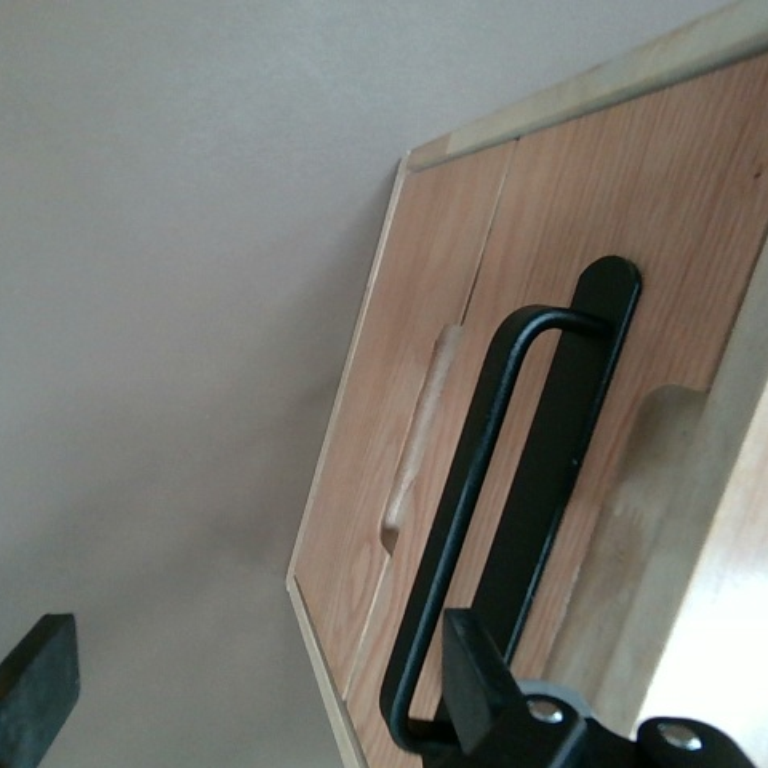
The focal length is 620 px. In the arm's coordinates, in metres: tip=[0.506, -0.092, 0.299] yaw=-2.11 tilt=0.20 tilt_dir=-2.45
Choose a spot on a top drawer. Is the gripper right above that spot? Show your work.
Top drawer: pixel (680, 240)
Where the gripper would land: (205, 376)
Gap right in the picture ~ 0.130 m
Gap up in the picture ~ 0.089 m
Picture right, in the arm's axes = (cos(yaw), sin(yaw)) = (cos(-2.11), sin(-2.11)) = (-0.513, -0.858)
Picture up, in the arm's axes = (-sin(yaw), cos(yaw)) = (0.858, -0.513)
Move = gap right * picture right + gap up * picture up = 0.130 * (-0.513, -0.858) + 0.089 * (0.858, -0.513) = (0.010, -0.157) m
New position = tip + move = (0.506, -0.092) + (0.010, -0.157) = (0.516, -0.249) m
Distance to move = sqrt(0.010**2 + (-0.157)**2) = 0.157 m
Lined up (within 0.02 m)? 0.157 >= 0.02, so no
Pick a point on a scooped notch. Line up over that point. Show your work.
Scooped notch: pixel (420, 429)
Where the gripper would land: (205, 376)
Gap right in the picture ~ 0.101 m
Gap up in the picture ~ -0.003 m
Picture right, in the arm's axes = (cos(yaw), sin(yaw)) = (cos(-2.11), sin(-2.11)) = (-0.513, -0.858)
Picture up, in the arm's axes = (-sin(yaw), cos(yaw)) = (0.858, -0.513)
Move = gap right * picture right + gap up * picture up = 0.101 * (-0.513, -0.858) + (-0.003) * (0.858, -0.513) = (-0.054, -0.085) m
New position = tip + move = (0.506, -0.092) + (-0.054, -0.085) = (0.452, -0.177) m
Distance to move = sqrt((-0.054)**2 + (-0.085)**2) = 0.101 m
Lined up before the move (within 0.02 m)? 0.101 >= 0.02, so no
